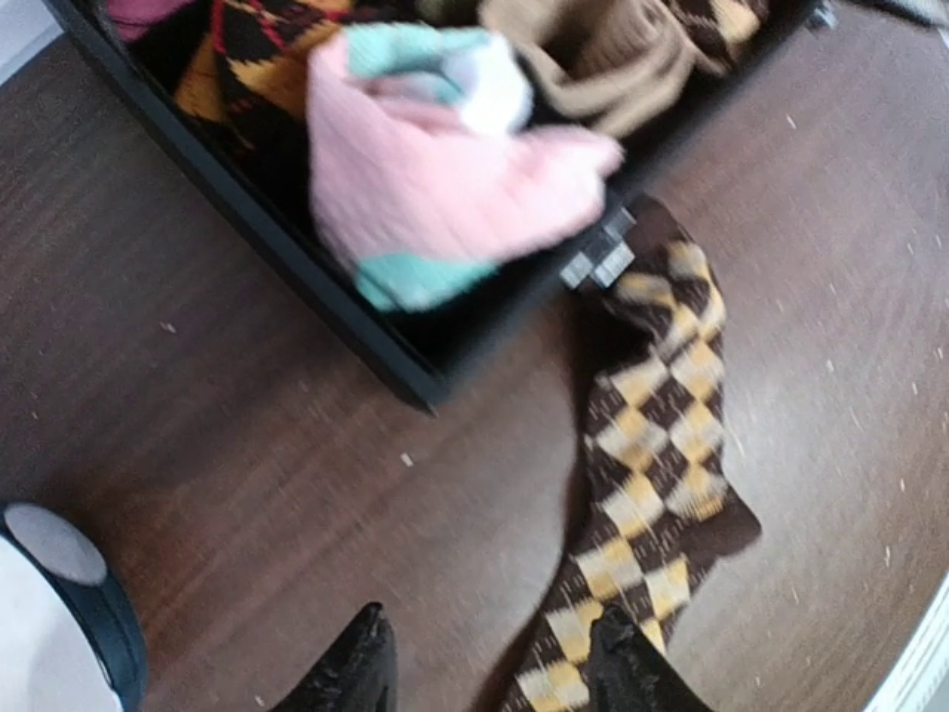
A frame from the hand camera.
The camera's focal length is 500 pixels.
Which way is the fabric at 668,512 from the fingertips, left or right, and how far? Answer: 7.9 centimetres right
what's the forward distance to the black case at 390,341 from the fingertips along the gripper's axis Answer: 4.7 centimetres
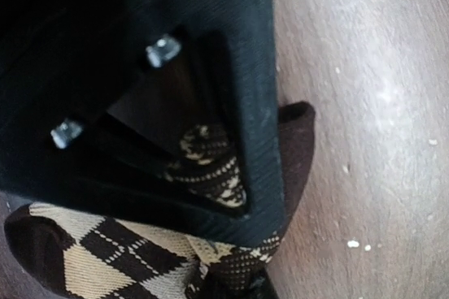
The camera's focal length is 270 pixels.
Which way is the fabric at 90,257 from the fingertips, left or right, and how far? Answer: 7.5 centimetres left
what's the forward distance to the fabric at 90,257 from the fingertips along the gripper's axis Answer: 1.9 centimetres
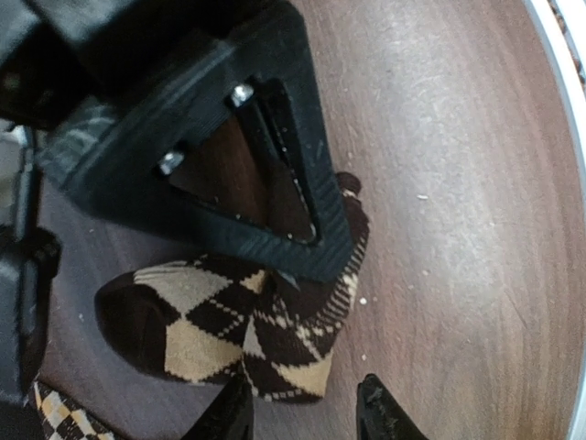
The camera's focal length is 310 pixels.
Which way is the patterned fabric at 66,421 from the fingertips, left or right, and how far? Answer: 19.4 centimetres left
what's the forward distance to the patterned fabric at 66,421 from the fingertips along the gripper's axis Answer: 2.4 centimetres
